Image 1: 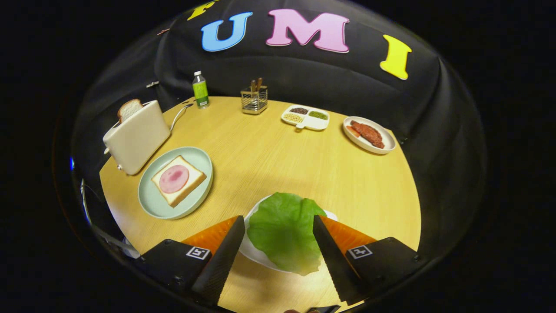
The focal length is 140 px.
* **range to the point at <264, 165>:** 311 millimeters
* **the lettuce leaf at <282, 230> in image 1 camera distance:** 189 millimeters
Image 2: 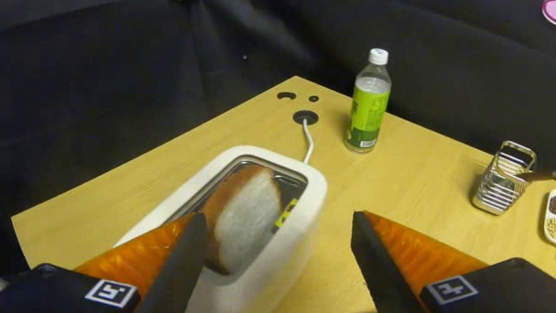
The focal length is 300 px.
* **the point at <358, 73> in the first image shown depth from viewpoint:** 427 millimeters
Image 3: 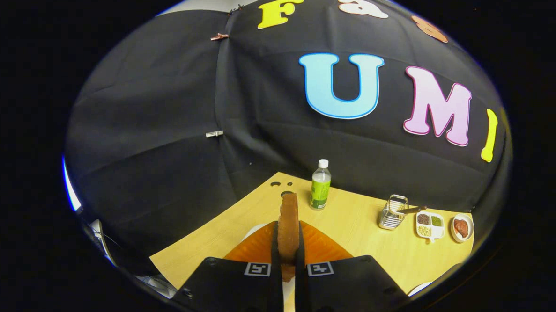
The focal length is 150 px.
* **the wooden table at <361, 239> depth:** 358 millimeters
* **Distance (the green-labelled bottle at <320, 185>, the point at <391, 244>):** 346 millimeters
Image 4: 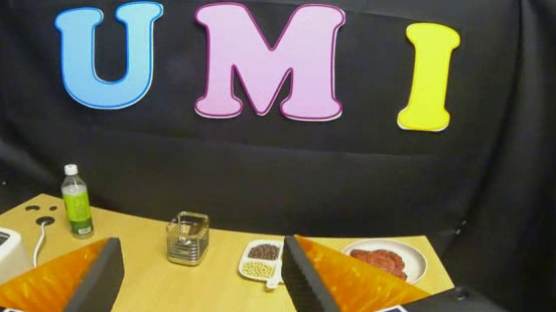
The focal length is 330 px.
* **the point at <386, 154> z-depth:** 832 millimeters
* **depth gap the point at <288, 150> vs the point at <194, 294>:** 246 millimeters
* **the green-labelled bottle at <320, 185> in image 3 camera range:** 481 millimeters
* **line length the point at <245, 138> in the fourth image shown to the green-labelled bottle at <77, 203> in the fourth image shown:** 454 millimeters
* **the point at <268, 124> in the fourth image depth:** 806 millimeters
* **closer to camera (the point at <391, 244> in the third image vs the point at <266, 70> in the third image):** the point at <391, 244> in the third image
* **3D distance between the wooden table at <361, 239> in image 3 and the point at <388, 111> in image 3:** 523 millimeters
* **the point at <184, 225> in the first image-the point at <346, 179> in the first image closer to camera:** the point at <184, 225> in the first image
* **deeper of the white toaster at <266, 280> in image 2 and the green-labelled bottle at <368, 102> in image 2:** the green-labelled bottle
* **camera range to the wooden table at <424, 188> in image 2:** 490 millimeters
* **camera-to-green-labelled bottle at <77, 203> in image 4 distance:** 665 millimeters
